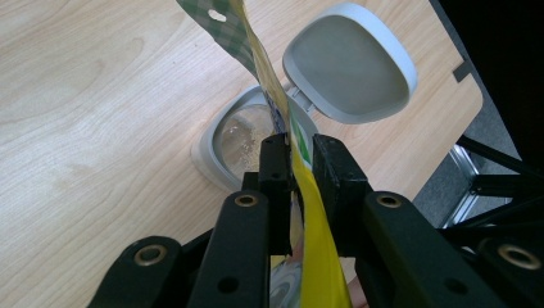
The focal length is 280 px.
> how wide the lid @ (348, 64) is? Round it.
3 in
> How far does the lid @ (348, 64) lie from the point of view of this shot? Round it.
6 in
